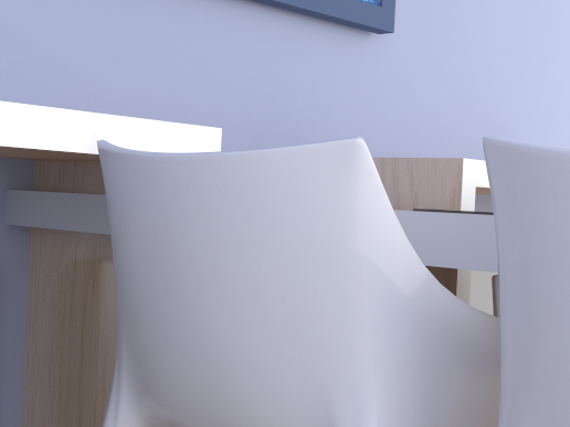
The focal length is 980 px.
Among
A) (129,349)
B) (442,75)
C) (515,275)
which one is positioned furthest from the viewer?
(442,75)

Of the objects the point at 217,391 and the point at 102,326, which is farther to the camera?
the point at 102,326

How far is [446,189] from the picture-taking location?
88.3 inches

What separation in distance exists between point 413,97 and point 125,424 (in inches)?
70.3

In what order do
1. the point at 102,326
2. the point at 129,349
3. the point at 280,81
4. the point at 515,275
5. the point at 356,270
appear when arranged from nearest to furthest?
the point at 515,275, the point at 356,270, the point at 129,349, the point at 102,326, the point at 280,81

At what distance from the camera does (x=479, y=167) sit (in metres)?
2.27

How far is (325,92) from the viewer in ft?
8.42

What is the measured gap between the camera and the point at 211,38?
2249 mm

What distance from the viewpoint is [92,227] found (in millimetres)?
1679

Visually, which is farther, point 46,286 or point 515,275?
point 46,286

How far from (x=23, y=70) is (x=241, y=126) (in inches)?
24.2

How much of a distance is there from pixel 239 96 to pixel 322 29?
360 millimetres

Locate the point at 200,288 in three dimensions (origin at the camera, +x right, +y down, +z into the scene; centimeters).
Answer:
(-10, 8, 110)

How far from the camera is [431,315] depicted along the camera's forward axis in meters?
1.10

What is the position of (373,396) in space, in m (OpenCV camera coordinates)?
(0.09, 0.19, 1.04)

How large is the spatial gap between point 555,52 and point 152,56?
1878 mm

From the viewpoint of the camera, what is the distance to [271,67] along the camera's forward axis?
2407 millimetres

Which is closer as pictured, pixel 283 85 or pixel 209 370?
pixel 209 370

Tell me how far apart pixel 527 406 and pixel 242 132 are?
5.01 feet

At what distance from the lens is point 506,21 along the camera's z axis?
325 cm

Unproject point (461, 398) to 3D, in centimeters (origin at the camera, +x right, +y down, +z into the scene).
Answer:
(20, 21, 115)

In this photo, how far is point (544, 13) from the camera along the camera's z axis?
11.3 ft

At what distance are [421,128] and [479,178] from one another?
0.66 meters
